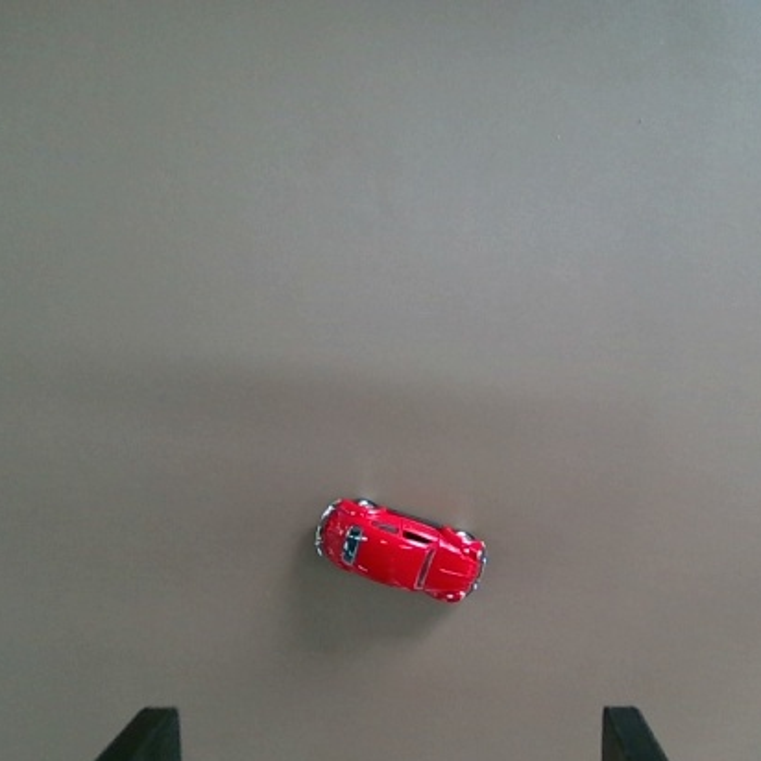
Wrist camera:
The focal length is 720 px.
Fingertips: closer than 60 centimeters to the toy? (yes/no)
yes
